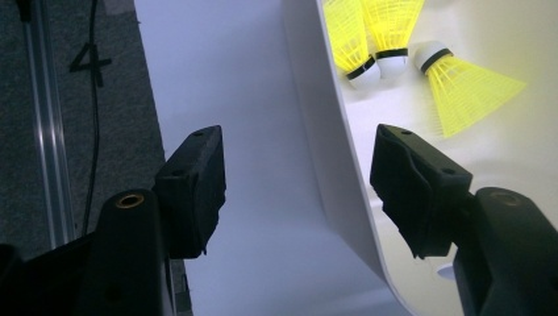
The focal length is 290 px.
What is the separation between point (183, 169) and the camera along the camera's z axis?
0.08 m

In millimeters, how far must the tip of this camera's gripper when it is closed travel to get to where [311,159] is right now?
155

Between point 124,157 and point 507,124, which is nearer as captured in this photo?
point 507,124

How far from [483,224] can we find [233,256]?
21.9cm

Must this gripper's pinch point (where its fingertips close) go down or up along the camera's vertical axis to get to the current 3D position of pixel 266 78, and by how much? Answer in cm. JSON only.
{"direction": "up", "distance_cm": 6.9}

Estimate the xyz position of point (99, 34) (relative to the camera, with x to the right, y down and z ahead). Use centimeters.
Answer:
(-57.6, -39.5, 90.7)

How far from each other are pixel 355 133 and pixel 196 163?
0.667 ft

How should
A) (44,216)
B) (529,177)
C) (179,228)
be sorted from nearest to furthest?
(179,228), (529,177), (44,216)

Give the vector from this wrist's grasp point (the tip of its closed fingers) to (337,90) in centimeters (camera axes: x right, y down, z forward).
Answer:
(1.9, -2.3, 0.8)

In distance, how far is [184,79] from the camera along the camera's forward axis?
26.3 centimetres

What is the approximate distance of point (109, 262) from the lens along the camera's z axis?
2.21 inches

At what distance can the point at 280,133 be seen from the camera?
0.26 m

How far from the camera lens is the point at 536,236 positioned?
60 mm

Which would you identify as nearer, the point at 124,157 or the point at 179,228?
the point at 179,228

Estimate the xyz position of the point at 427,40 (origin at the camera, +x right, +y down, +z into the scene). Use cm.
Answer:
(14.1, -11.2, 27.0)

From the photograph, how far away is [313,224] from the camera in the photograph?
0.26 metres

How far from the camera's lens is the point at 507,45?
0.766 ft

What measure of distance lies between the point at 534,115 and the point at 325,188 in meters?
0.17

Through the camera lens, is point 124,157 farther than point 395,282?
Yes

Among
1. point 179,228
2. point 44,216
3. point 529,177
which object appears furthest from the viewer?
point 44,216

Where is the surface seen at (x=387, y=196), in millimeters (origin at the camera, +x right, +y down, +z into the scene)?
(38, 14, 101)

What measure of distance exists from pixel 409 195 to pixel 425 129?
204 mm

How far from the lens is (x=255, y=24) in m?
0.27

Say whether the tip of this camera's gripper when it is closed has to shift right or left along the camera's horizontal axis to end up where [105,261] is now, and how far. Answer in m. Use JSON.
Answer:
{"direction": "left", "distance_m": 0.039}

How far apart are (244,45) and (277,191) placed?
139 mm

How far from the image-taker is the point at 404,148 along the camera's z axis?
9.0cm

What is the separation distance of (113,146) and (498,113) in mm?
946
